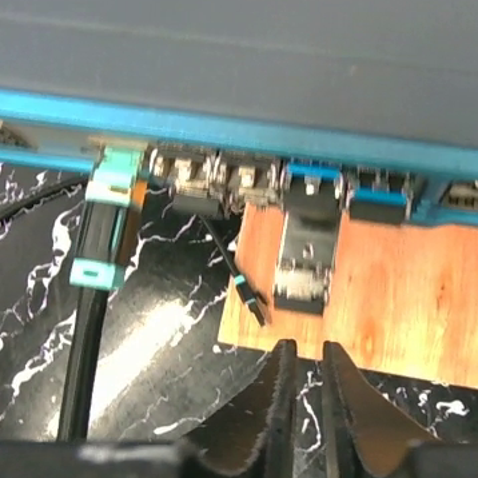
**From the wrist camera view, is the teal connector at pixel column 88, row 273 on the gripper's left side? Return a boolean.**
True

